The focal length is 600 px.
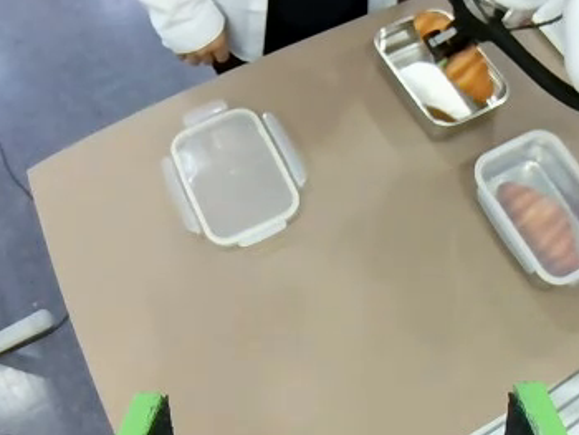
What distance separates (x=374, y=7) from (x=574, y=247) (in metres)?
0.500

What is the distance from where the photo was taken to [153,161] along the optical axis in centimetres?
81.6

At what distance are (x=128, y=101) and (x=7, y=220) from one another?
1.856 feet

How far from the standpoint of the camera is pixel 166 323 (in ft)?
2.374

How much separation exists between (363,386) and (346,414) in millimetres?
38

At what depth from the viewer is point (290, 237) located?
75.6 centimetres

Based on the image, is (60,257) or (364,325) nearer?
(364,325)

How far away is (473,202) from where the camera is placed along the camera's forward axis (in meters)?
0.755

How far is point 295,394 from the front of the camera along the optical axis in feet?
2.216

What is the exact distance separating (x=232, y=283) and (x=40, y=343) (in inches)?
46.10

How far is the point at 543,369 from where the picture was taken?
2.165 ft

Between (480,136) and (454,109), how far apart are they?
0.054m

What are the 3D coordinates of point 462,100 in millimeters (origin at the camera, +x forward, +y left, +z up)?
(818, -243, 169)

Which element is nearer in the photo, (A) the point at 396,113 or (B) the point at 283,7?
(A) the point at 396,113

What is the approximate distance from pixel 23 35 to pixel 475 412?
219.0 centimetres

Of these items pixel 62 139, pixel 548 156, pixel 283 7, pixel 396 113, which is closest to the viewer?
pixel 548 156

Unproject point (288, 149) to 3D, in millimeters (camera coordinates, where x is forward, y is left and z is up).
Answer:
(796, 2, 90)

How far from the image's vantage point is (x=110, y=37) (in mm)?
2094

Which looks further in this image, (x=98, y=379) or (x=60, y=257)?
(x=60, y=257)

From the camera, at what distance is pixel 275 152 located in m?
0.799

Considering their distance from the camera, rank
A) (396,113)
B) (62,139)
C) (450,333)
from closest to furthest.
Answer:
(450,333), (396,113), (62,139)

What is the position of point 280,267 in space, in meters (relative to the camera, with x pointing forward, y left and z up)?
(0.740, 0.012, -0.061)

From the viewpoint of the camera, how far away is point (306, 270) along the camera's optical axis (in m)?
0.736
